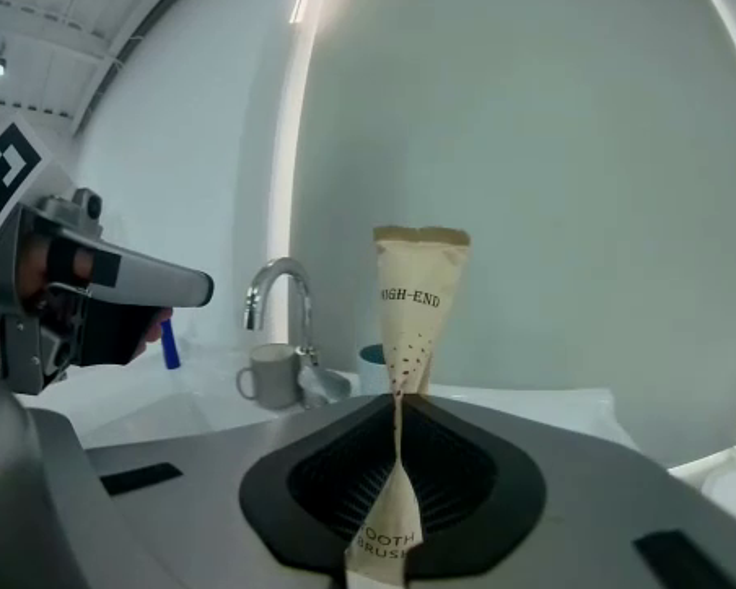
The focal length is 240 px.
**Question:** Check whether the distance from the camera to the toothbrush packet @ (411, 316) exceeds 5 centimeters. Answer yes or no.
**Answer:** yes

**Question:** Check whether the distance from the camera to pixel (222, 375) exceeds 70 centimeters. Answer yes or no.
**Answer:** no

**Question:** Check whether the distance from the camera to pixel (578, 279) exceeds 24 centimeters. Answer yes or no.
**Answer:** yes

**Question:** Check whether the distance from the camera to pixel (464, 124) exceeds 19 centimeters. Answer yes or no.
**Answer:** yes

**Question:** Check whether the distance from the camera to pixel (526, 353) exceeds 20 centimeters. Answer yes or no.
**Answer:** yes

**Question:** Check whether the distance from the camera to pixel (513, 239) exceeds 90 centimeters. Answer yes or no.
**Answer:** no

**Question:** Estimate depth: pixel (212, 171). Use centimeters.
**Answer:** 53.0 centimeters

